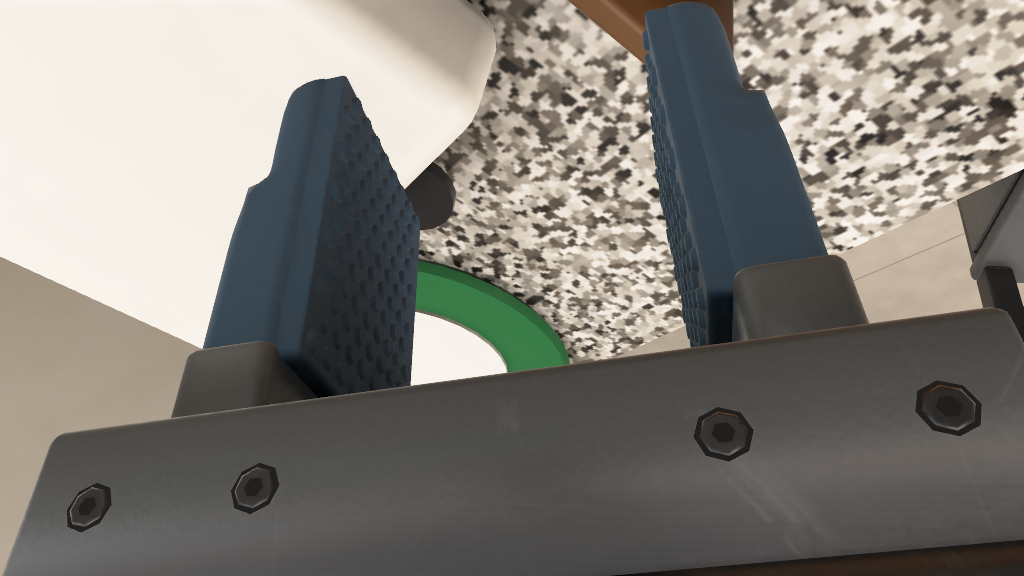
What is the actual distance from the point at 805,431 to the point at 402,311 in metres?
0.08

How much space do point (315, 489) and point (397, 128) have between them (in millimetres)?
178

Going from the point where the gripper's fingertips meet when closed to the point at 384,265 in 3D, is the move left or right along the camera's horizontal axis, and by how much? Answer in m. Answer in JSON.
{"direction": "left", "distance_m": 0.021}

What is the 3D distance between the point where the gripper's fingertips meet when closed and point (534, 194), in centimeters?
19.6

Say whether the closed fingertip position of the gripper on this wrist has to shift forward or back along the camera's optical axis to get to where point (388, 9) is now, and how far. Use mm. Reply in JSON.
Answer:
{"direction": "forward", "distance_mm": 90}

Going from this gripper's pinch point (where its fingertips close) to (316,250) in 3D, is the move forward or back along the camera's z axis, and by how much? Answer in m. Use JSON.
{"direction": "back", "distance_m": 0.032}

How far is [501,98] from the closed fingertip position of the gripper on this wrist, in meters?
0.16

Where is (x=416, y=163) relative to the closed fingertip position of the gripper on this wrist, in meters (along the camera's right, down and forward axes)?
(-0.033, -0.014, 0.116)

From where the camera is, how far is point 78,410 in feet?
4.05

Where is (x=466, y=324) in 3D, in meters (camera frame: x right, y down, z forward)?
(-0.025, 0.020, 0.404)

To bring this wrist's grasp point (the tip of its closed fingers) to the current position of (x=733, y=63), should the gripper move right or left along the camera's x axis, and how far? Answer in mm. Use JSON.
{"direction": "right", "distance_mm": 29}

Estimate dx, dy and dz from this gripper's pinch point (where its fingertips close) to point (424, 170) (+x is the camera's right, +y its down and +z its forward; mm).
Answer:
(-33, -16, 145)

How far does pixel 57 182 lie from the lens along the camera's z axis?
28.6 cm

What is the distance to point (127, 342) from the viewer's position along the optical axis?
1.32 m

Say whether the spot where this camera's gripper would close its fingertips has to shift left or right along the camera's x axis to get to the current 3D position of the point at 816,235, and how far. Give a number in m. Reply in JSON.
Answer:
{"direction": "right", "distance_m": 0.032}

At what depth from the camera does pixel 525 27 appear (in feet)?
0.84

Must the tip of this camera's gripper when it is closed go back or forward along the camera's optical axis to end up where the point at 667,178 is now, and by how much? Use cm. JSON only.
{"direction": "back", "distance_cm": 1.9}

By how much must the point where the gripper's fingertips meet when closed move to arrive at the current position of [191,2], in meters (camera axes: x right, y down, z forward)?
(-0.091, -0.053, 0.078)

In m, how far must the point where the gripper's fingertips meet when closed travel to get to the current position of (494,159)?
0.18

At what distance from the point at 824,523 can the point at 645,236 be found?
0.926ft
